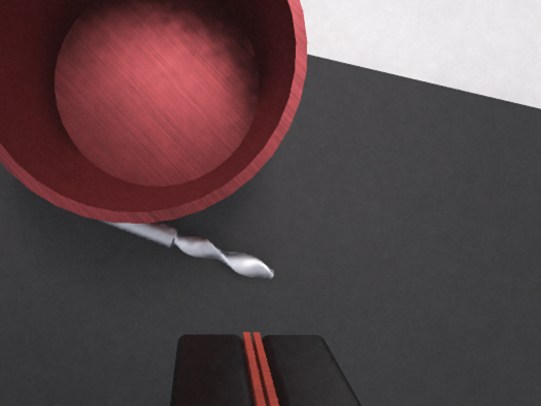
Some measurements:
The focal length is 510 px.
Vertical misalignment, gripper frame, to the mug located at (131, 57): how much and which way? 7.8cm up in the tool frame.
Advance the TCP 6cm along its approach direction: would it remain short of the drill bit located at (196, 246)? True or false? true
Which is the shorter reach from the fingertips, the spot at (29, 134) or the spot at (369, 105)? That's the spot at (29, 134).
Distance the end effector must still advance to come level with the mug located at (131, 57)? About 11.4cm along the axis.
Camera distance of the spot at (196, 248)? Approximately 21.2cm.
Which way is the drill bit located at (196, 246) from the fingertips, left or right, and how far? Should be 1.3cm to the left.
Does the mug located at (131, 57) lie left or right of the jaws? From what I can see, left.
